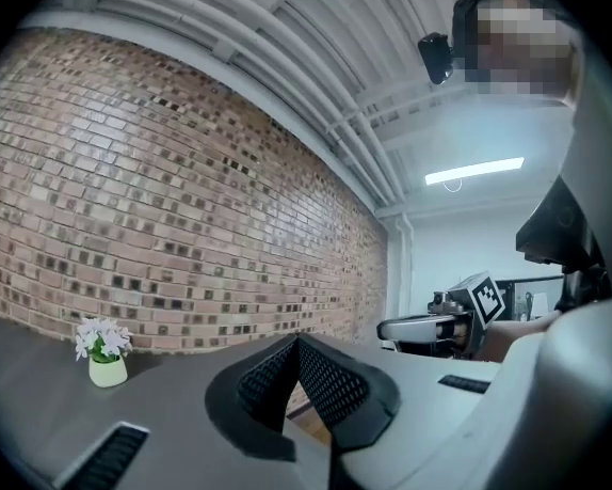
Can you see whether pixel (165, 245) or pixel (221, 217) is farther from the camera?
Pixel (221, 217)
How distant is pixel (245, 317) from pixel (165, 245)? (Unit: mm)
~545 mm
Is pixel (171, 233) less than 1000 mm away from where the picture was taken?
Yes
Next, the distance between pixel (171, 233) and pixel (221, 217). (Unit: mm)
~256 mm
Estimate depth: pixel (341, 208). (Unit: mm)
~1712 mm
How far does pixel (343, 191) lie from the point of view of this shot? (Unit: mm)
~1803 mm
